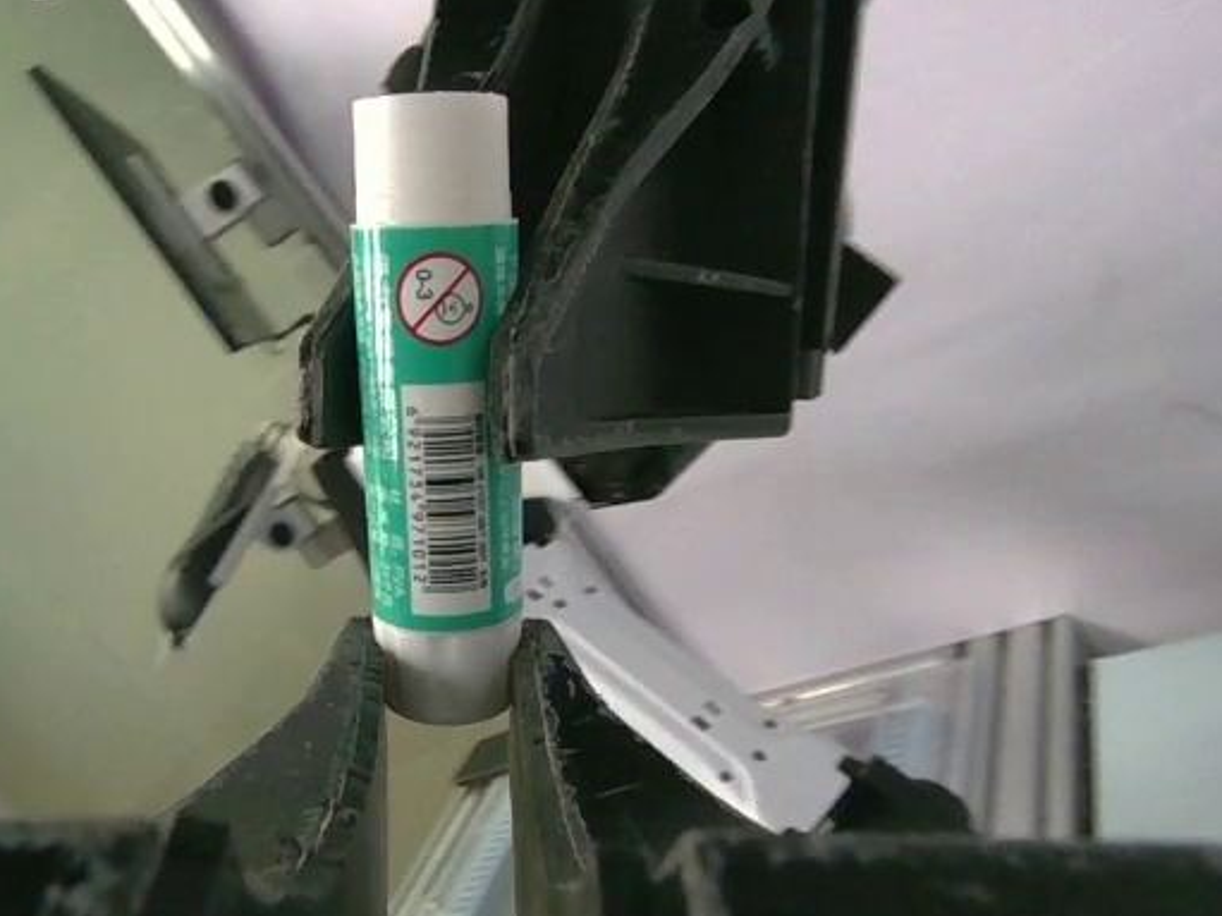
Any idea how wide the green label seen at [434, 273] is?
1. 0.015 metres
2. 0.032 metres
3. 0.145 metres
4. 0.068 metres
Answer:
1. 0.015 metres
Please estimate the real-world length of the green label seen at [434, 273], taking its longest visible dimension.
1. 0.030 metres
2. 0.071 metres
3. 0.046 metres
Answer:
3. 0.046 metres
From where this photo was taken, how far away is the green label seen at [434, 273]?
1. 0.112 metres
2. 0.061 metres
Answer:
1. 0.112 metres
